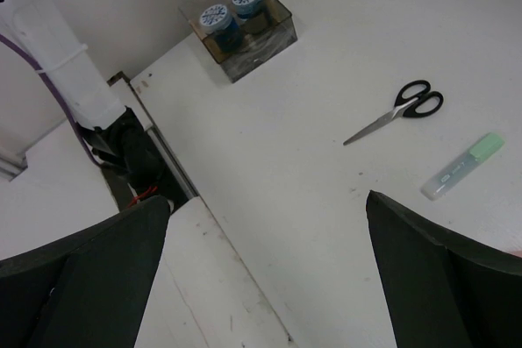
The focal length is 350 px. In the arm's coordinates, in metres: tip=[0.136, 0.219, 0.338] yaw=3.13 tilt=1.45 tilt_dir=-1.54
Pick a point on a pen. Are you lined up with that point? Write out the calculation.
Pen: at (461, 165)
Spot straight below the gripper: (359, 313)
Error right in the image ≈ 0.152 m
Error up in the image ≈ 0.164 m
Image right, in the arm's axes = (cos(yaw), sin(yaw)) = (cos(3.13), sin(3.13)) = (-1.000, 0.012)
Image up, in the arm's axes = (-sin(yaw), cos(yaw)) = (-0.012, -1.000)
Move = error right × image right + error up × image up = 0.152 × (-1.000, 0.012) + 0.164 × (-0.012, -1.000) = (-0.154, -0.162) m
Target = tip + move = (0.136, 0.219) + (-0.154, -0.162) = (-0.018, 0.057) m
Length of the move = √((-0.154)² + (-0.162)²) = 0.224 m
Lined up (within 0.02 m)? 0.224 ≥ 0.02, so no
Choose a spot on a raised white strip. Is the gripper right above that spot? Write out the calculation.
Raised white strip: at (216, 295)
Spot straight below the gripper: (359, 313)
Error right in the image ≈ -0.188 m
Error up in the image ≈ 0.032 m
Image right, in the arm's axes = (cos(yaw), sin(yaw)) = (cos(3.13), sin(3.13)) = (-1.000, 0.012)
Image up, in the arm's axes = (-sin(yaw), cos(yaw)) = (-0.012, -1.000)
Move = error right × image right + error up × image up = -0.188 × (-1.000, 0.012) + 0.032 × (-0.012, -1.000) = (0.188, -0.034) m
Target = tip + move = (0.136, 0.219) + (0.188, -0.034) = (0.324, 0.185) m
Length of the move = √(0.188² + (-0.034)²) = 0.191 m
Lined up (within 0.02 m)? 0.191 ≥ 0.02, so no
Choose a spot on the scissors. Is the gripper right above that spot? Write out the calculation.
Scissors: at (400, 110)
Spot straight below the gripper: (359, 313)
Error right in the image ≈ 0.097 m
Error up in the image ≈ 0.270 m
Image right, in the arm's axes = (cos(yaw), sin(yaw)) = (cos(3.13), sin(3.13)) = (-1.000, 0.012)
Image up, in the arm's axes = (-sin(yaw), cos(yaw)) = (-0.012, -1.000)
Move = error right × image right + error up × image up = 0.097 × (-1.000, 0.012) + 0.270 × (-0.012, -1.000) = (-0.100, -0.269) m
Target = tip + move = (0.136, 0.219) + (-0.100, -0.269) = (0.036, -0.050) m
Length of the move = √((-0.100)² + (-0.269)²) = 0.287 m
Lined up (within 0.02 m)? 0.287 ≥ 0.02, so no
